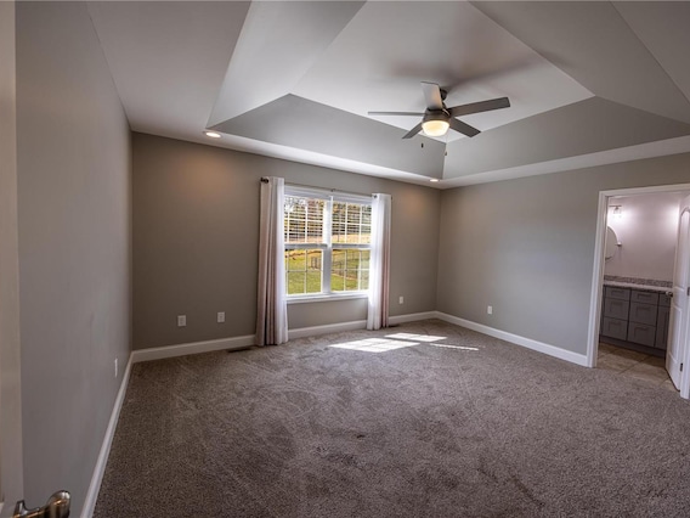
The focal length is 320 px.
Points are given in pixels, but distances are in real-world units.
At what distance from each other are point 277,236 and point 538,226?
3360 mm

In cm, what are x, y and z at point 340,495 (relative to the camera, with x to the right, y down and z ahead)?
(-2, 129, 178)

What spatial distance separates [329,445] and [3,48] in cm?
233

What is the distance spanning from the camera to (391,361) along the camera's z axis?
3.65m

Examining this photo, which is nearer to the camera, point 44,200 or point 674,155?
point 44,200

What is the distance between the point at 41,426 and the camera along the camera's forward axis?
1059 mm

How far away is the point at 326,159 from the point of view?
400 cm

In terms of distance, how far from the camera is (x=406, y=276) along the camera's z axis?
5276 millimetres

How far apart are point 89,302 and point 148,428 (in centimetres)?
120

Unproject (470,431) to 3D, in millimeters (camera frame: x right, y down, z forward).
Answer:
(937, 1273, 2356)

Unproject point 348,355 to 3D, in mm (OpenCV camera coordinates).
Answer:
(48, 1130, 3800)

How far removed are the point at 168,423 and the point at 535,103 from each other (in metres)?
4.05

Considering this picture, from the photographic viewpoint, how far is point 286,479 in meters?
1.89

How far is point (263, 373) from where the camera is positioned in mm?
3262

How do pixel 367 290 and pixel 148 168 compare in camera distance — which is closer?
pixel 148 168

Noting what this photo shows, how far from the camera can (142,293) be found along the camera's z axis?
3.47m

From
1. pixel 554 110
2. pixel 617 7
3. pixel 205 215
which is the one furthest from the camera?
pixel 205 215

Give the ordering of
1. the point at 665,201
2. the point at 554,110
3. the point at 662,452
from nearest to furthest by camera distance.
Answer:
1. the point at 662,452
2. the point at 554,110
3. the point at 665,201

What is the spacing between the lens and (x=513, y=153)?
3667mm

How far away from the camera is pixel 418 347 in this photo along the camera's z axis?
4152 mm

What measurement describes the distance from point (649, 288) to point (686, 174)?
174 centimetres

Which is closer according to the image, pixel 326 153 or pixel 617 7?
pixel 617 7

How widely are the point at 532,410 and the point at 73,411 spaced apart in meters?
3.02
